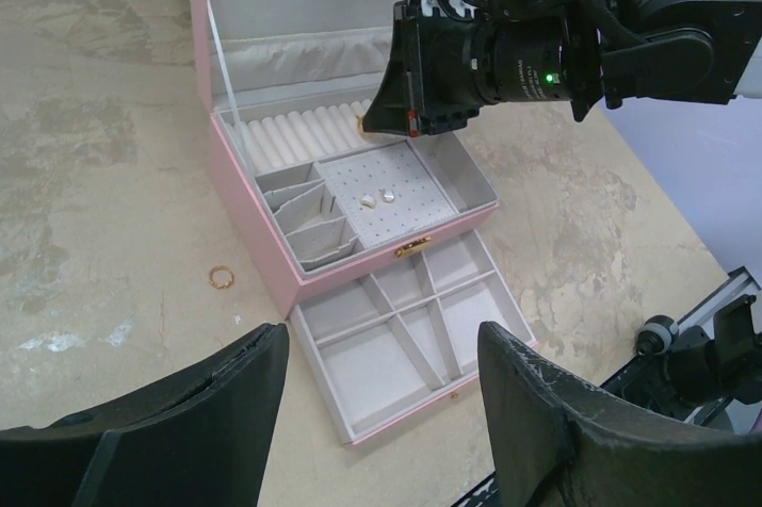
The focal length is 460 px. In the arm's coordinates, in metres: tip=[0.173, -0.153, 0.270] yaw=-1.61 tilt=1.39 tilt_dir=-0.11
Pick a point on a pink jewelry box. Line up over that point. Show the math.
Pink jewelry box: at (359, 208)
Going straight down, the gripper lands at: (271, 448)
Offset right in the picture ≈ 0.038 m
Offset up in the picture ≈ 0.189 m
Picture right, in the arm's axes = (cos(yaw), sin(yaw)) = (cos(-1.61), sin(-1.61)) = (-0.039, -0.999)
Picture up, in the arm's axes = (-sin(yaw), cos(yaw)) = (0.999, -0.039)
Move = offset right × picture right + offset up × picture up = 0.038 × (-0.039, -0.999) + 0.189 × (0.999, -0.039) = (0.187, -0.045) m
Goal = tip + move = (0.173, -0.153) + (0.187, -0.045) = (0.360, -0.198) m
Distance to move = √(0.187² + (-0.045)²) = 0.192 m
Lined up already (within 0.02 m)? 0.192 ≥ 0.02, so no
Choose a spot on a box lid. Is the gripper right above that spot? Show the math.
Box lid: at (296, 38)
Going straight down, the gripper lands at: (271, 448)
Offset right in the picture ≈ -0.044 m (measured parallel to the ground, though from here the point appears right of the landing spot)
Offset up in the picture ≈ 0.313 m
Picture right, in the arm's axes = (cos(yaw), sin(yaw)) = (cos(-1.61), sin(-1.61)) = (-0.039, -0.999)
Picture up, in the arm's axes = (-sin(yaw), cos(yaw)) = (0.999, -0.039)
Move = offset right × picture right + offset up × picture up = -0.044 × (-0.039, -0.999) + 0.313 × (0.999, -0.039) = (0.314, 0.032) m
Goal = tip + move = (0.173, -0.153) + (0.314, 0.032) = (0.487, -0.121) m
Distance to move = √(0.314² + 0.032²) = 0.316 m
Lined up (within 0.02 m)? 0.316 ≥ 0.02, so no
